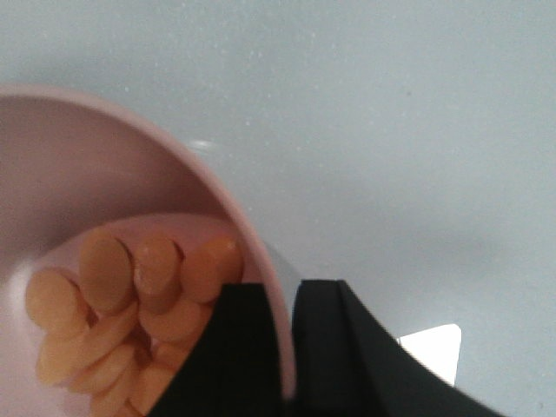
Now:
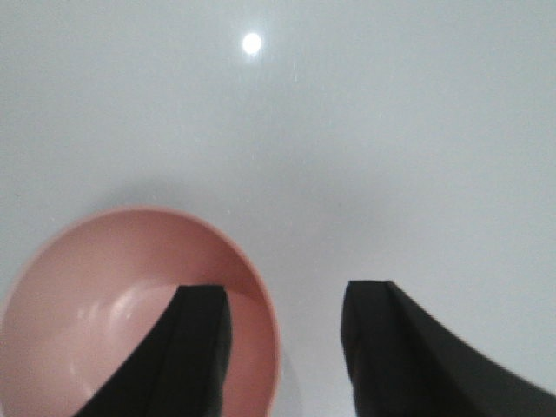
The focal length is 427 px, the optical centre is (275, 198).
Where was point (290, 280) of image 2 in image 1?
[345, 235]
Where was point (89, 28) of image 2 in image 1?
out of view
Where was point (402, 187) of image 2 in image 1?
[517, 26]
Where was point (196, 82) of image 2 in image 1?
out of view
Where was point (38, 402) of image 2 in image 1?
out of view
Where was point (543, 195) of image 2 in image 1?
out of view
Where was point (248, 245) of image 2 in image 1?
[261, 192]
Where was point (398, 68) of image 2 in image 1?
out of view
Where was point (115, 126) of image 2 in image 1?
out of view
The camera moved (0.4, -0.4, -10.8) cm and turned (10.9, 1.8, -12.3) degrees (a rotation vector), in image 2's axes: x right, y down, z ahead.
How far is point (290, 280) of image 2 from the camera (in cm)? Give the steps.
Match in image 1: (345, 235)
Lens distortion: small
Without the rotation = (345, 235) rotated by (-10.9, -1.8, 12.3) degrees = (315, 332)
Parallax in y = 332 − 280 = 52 px
Pixels from centre = 332 − 198 = 134 px
Depth = (focal length × move down − pixels from centre × move ahead) / parallax = (427 × (-0.4) − 134 × (-10.8)) / 52 = (-170.8 − (-1447.2)) / 52 = 1276.4 / 52 = 24.5 cm
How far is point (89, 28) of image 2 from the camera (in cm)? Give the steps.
Match in image 1: out of view, so can't triangulate
Depth ≈ 28.1 cm
